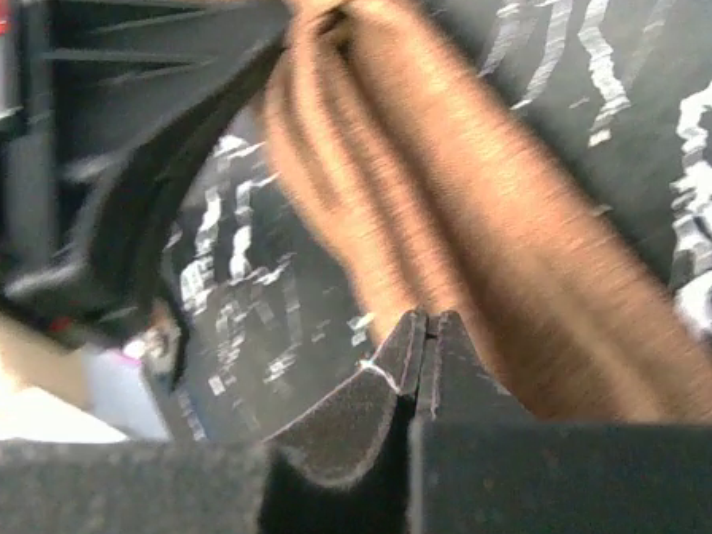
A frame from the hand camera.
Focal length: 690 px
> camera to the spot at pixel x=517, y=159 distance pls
~168 millimeters.
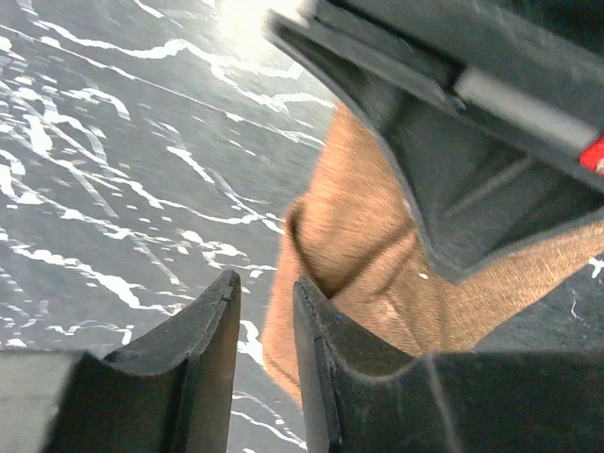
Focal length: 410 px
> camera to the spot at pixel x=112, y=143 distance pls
~215 millimeters.
